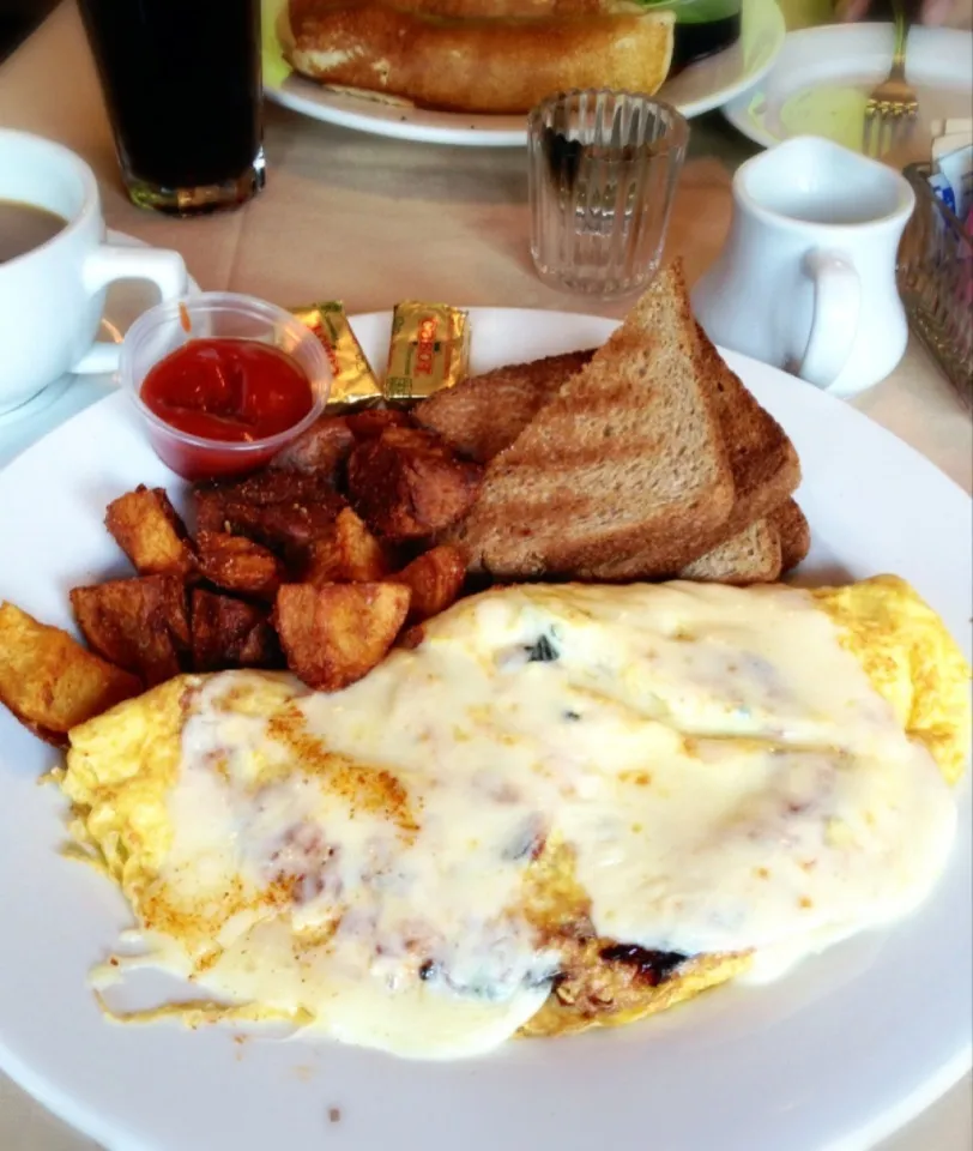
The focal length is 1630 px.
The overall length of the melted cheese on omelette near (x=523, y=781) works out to 218 mm.
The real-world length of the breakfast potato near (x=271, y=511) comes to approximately 41 mm.
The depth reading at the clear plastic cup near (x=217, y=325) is 529 mm.
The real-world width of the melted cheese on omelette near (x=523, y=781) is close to 106 mm.
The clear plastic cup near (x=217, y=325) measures 58 mm across.
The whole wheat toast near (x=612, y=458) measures 88 mm across.
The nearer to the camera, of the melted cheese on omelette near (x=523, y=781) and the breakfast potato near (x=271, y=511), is the melted cheese on omelette.
